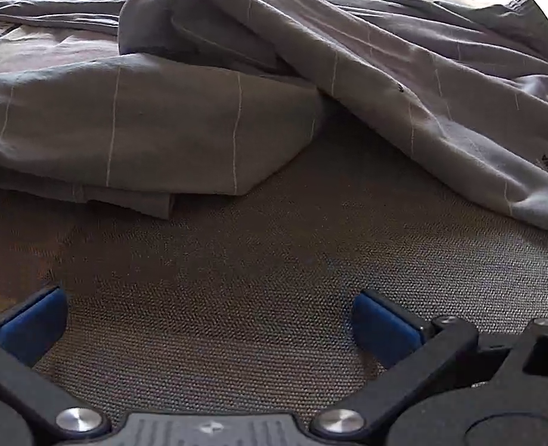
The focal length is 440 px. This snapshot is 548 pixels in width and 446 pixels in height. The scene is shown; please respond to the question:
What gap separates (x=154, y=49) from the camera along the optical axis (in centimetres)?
21.9

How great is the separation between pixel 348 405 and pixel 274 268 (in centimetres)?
10.8

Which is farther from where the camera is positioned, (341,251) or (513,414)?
(341,251)

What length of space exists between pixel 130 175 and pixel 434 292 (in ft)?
0.435

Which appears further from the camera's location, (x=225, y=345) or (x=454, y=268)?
(x=454, y=268)

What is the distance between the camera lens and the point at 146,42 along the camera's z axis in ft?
0.710

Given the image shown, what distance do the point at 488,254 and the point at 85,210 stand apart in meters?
0.181

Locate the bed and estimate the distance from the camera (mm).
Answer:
(226, 274), 169 mm

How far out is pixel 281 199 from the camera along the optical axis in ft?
0.653

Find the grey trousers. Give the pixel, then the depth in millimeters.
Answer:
[346,89], 205 millimeters

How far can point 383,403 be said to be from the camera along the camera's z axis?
66 mm

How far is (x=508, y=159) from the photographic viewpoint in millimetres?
208

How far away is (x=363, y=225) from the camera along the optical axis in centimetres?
18.9

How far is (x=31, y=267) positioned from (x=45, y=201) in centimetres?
4.1

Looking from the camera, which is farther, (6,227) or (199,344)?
(6,227)

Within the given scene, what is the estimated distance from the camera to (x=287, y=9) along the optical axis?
223mm

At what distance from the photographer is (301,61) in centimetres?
20.9

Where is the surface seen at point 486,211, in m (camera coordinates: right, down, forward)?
(0.103, -0.004, 0.197)

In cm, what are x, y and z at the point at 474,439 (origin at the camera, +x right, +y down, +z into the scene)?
(2.9, 3.1, 5.3)
